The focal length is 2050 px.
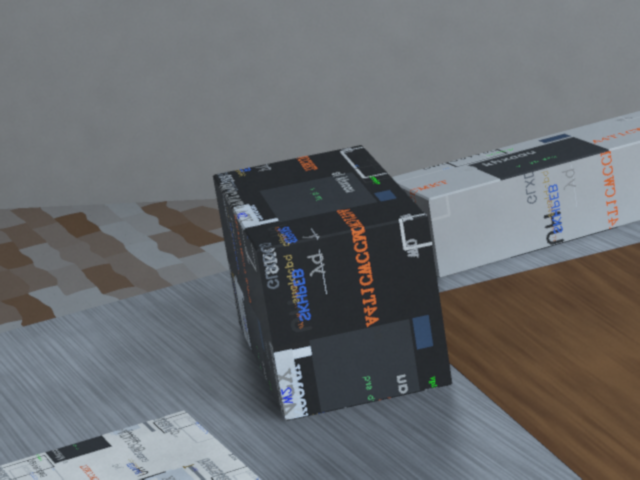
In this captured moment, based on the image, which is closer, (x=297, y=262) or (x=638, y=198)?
(x=297, y=262)

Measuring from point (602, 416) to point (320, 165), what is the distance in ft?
0.62

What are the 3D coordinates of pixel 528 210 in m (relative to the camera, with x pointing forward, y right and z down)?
(0.938, 0.096, -0.014)

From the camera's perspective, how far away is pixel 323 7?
351.3 centimetres

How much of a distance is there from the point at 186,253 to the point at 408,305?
263.9 centimetres

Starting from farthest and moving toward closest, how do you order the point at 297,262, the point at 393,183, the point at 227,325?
the point at 227,325 > the point at 393,183 > the point at 297,262

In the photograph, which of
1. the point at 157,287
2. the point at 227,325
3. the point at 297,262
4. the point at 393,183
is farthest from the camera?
the point at 157,287

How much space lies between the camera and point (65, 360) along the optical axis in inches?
35.52

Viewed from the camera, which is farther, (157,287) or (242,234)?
(157,287)

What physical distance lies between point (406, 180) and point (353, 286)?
174 millimetres

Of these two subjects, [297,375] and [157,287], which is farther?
[157,287]

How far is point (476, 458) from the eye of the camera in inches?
28.91

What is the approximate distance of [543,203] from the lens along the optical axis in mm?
940

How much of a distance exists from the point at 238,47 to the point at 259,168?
2.73 metres

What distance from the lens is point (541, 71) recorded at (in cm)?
341.9

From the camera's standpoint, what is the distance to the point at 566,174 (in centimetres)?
94.1

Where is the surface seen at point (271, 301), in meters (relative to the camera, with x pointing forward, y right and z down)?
(0.780, -0.018, 0.023)

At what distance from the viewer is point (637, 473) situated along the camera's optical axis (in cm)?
70.0

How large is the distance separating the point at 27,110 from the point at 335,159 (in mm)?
2960

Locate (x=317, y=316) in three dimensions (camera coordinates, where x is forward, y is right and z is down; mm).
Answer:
(786, -1, 29)

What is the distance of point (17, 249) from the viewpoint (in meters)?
3.60

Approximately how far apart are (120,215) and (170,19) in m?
0.37

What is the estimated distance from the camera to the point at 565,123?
11.271 feet
